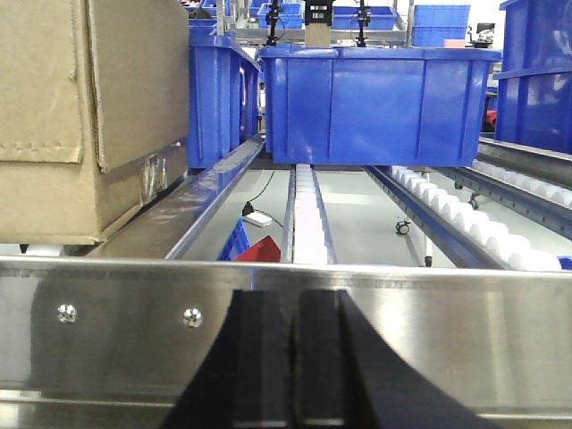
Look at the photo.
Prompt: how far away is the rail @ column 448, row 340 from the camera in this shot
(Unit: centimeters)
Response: The rail @ column 448, row 340 sits about 22.2 cm away.

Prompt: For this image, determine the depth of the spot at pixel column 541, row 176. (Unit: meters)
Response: Depth: 0.707 m.

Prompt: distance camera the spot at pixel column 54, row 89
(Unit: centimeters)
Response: It's 26.8 cm away.

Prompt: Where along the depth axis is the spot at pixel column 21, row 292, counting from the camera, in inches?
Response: 8.8 in from the camera.

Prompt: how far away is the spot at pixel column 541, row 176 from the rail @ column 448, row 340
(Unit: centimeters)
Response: 59.4 cm

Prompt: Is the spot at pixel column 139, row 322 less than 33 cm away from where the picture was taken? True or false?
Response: true

